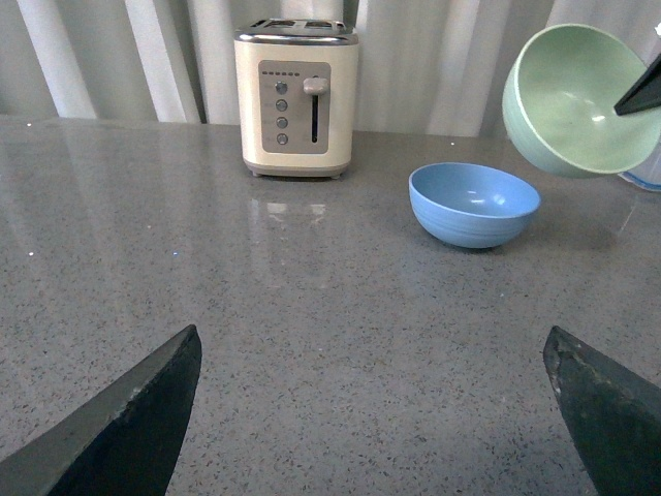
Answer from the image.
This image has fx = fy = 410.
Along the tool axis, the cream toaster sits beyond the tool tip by 44.2 centimetres.
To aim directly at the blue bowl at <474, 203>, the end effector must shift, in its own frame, down.
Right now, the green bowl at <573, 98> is 41.8 centimetres from the gripper tips.
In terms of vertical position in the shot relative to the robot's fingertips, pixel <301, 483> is further down.
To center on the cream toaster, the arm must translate left.
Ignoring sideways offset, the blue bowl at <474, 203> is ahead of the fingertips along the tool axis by 37.2 centimetres.
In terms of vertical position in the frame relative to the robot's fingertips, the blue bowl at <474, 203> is further up.
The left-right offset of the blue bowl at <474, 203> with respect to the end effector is 16.2 centimetres to the right.
